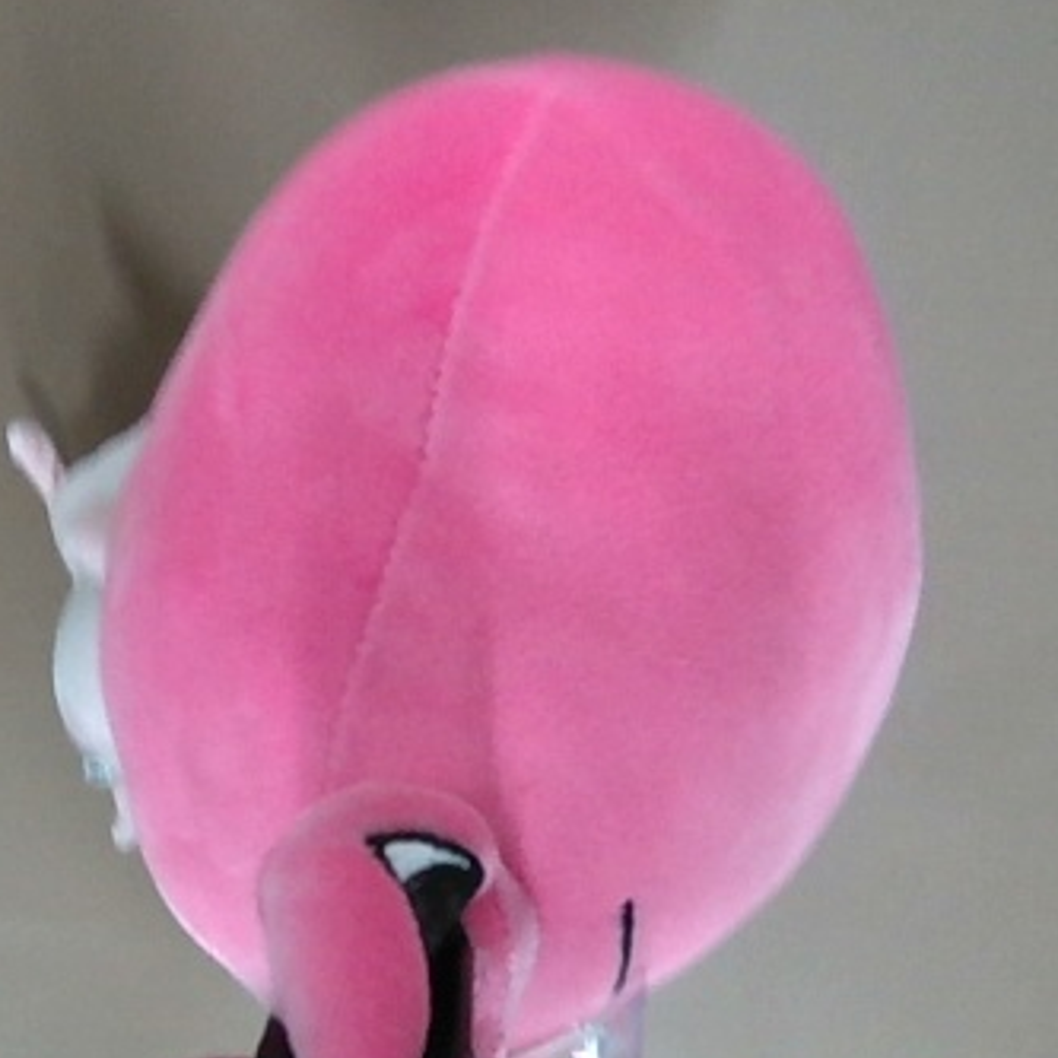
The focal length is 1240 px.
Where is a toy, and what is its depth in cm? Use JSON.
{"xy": [500, 551], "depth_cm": 15.9}
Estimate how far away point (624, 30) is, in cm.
42.2
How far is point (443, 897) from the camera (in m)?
0.138
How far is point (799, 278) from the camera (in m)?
0.174
